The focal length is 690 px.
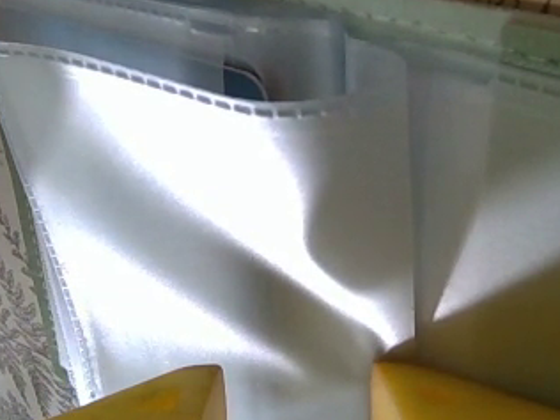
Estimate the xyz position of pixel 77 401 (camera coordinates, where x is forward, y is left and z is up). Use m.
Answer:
(0.193, 0.054, -0.051)

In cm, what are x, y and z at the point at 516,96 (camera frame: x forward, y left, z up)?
(6.6, -2.3, 1.1)

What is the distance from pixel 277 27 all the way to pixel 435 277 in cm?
3.5

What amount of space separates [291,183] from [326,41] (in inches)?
0.71

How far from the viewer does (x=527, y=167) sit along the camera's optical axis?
6.9 centimetres

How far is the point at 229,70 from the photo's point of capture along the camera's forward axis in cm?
8.1

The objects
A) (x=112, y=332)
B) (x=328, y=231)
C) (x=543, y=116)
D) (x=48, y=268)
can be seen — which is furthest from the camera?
(x=48, y=268)

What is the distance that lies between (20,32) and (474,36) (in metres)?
0.076

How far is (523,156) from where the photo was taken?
0.068 metres

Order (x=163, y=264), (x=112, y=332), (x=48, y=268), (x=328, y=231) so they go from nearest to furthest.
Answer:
(x=328, y=231), (x=163, y=264), (x=112, y=332), (x=48, y=268)

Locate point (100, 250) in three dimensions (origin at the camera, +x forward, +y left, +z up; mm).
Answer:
(123, 31, -7)

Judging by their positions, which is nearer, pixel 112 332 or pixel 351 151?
pixel 351 151

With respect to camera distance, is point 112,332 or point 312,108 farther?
point 112,332

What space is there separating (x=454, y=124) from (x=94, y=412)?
0.050m

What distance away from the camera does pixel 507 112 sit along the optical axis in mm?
67

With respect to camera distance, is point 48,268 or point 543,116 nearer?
point 543,116

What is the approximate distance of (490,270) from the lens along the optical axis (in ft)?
0.254

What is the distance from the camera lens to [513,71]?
6.5cm

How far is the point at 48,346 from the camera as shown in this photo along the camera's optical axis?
0.192 m

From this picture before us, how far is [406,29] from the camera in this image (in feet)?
0.231

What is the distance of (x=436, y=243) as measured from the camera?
81mm

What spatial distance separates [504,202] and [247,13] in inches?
1.39

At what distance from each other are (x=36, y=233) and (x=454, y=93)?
12.1cm
